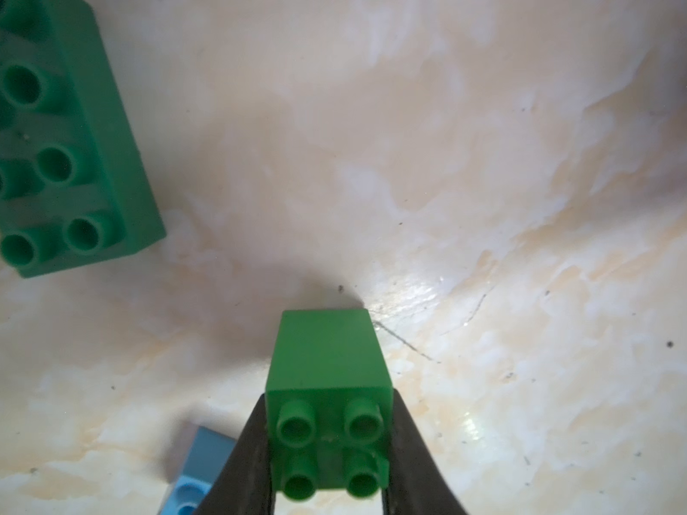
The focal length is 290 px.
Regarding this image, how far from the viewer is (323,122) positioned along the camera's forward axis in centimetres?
8.9

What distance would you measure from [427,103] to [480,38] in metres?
0.024

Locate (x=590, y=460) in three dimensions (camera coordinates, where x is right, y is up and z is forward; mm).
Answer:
(122, -95, 156)

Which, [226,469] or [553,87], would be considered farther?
[553,87]

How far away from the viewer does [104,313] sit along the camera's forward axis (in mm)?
93

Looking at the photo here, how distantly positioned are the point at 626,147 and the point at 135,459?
0.217 metres

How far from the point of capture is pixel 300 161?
0.300 ft

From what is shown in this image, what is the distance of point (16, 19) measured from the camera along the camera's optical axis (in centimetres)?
5.5

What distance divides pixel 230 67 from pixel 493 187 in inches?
3.70

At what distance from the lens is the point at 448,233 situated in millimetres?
108

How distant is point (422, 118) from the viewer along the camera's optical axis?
3.73 inches

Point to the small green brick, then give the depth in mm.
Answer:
(327, 352), 81 mm

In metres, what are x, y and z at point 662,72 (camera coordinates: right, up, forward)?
(0.109, 0.060, 0.105)

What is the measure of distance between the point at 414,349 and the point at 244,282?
0.071 metres

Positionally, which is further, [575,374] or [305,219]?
[575,374]

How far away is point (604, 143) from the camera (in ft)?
0.357

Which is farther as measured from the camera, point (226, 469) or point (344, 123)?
point (344, 123)

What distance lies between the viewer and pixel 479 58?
0.305ft
